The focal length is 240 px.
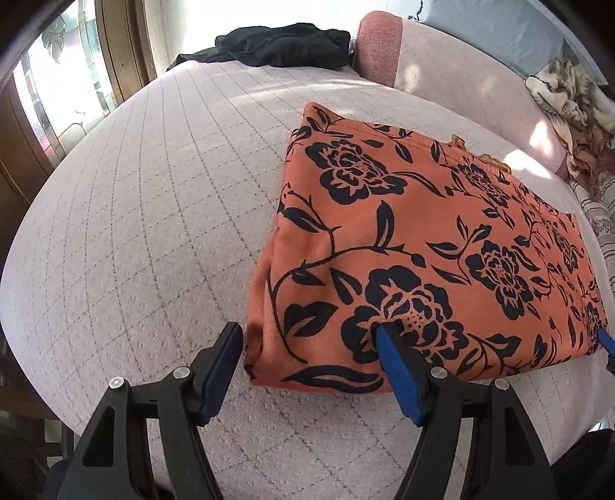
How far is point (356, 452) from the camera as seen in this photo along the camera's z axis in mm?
101

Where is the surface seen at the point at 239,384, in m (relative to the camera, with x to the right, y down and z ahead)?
(-0.038, 0.067, 0.116)

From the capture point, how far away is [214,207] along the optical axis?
0.17 meters

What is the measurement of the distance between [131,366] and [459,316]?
8.26 inches

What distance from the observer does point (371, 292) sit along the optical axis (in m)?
0.13

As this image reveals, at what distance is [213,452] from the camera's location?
9.6 cm

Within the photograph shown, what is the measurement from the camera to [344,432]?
10.7 cm

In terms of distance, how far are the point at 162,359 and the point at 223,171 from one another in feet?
0.54

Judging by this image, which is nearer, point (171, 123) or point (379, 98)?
point (171, 123)

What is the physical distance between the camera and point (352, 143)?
0.19 metres

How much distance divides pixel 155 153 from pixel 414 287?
0.965 feet

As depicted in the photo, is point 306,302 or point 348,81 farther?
point 348,81

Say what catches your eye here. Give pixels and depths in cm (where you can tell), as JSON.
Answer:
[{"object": "wood-framed window", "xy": [50, 89]}, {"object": "pink headboard", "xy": [379, 46]}, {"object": "beige patterned cloth", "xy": [569, 108]}, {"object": "quilted pink bed", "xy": [135, 231], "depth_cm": 15.7}, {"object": "black garment", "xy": [277, 44]}]

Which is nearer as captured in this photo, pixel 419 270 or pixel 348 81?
pixel 419 270

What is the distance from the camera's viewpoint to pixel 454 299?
12.7cm

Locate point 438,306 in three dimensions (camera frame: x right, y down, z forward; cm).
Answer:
(7.9, 2.5, 12.4)

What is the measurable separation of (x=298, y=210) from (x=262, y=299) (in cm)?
5.7

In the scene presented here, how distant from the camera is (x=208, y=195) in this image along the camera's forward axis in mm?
181
